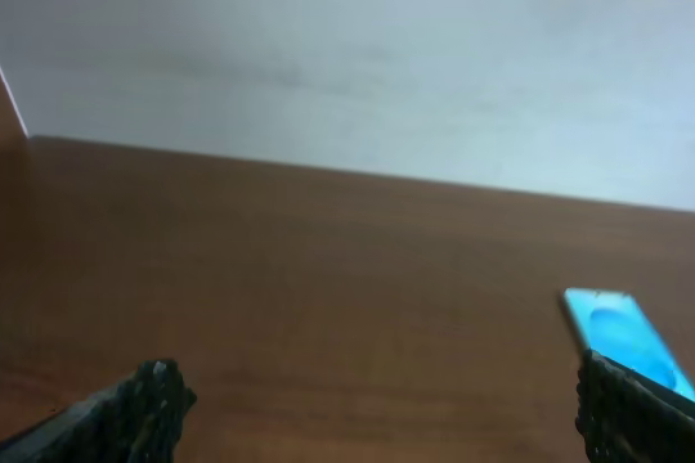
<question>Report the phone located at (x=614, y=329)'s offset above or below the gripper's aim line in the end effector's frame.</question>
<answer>The gripper should go 167 mm down.</answer>
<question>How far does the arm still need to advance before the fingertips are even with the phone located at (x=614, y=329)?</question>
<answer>Roughly 222 mm ahead of the tips.</answer>
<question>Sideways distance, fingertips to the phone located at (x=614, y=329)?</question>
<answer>My estimate is 203 mm to the right.</answer>
